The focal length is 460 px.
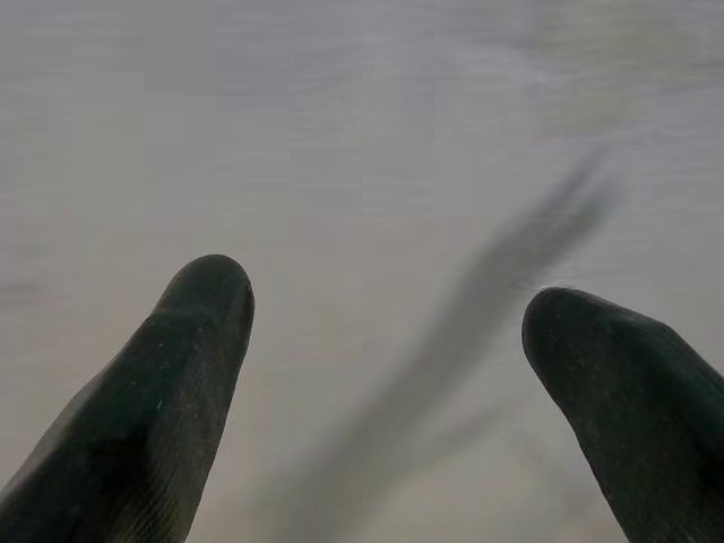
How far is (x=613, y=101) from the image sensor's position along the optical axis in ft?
0.587

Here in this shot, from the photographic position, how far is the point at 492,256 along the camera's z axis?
226mm

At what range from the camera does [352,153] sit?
0.181 m

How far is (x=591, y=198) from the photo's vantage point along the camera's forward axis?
0.685ft

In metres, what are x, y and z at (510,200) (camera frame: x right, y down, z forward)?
(0.065, -0.030, 0.204)

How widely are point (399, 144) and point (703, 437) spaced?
0.144 metres

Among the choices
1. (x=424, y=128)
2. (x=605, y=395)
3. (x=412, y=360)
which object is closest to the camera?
(x=605, y=395)

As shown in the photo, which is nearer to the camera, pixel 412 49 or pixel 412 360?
pixel 412 49

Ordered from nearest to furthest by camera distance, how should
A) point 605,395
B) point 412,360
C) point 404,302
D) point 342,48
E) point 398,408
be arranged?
point 605,395 → point 342,48 → point 404,302 → point 412,360 → point 398,408

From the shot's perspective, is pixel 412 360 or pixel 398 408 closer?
pixel 412 360

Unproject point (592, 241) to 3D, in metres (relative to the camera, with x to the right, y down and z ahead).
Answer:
(0.112, -0.014, 0.226)

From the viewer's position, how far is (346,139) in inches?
6.96

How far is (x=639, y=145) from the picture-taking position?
0.193 metres

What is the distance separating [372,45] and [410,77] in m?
0.017

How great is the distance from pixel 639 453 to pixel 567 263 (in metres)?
0.180

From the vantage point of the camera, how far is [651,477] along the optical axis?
0.066 m

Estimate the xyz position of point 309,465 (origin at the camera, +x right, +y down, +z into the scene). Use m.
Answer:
(-0.042, 0.148, 0.346)

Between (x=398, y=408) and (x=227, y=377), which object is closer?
(x=227, y=377)

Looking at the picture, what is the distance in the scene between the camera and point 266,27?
0.148 meters

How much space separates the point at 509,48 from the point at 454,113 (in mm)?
29

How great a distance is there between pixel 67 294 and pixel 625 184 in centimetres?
25.8

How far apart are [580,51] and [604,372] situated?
5.35 inches

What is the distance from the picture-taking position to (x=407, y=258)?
8.65 inches
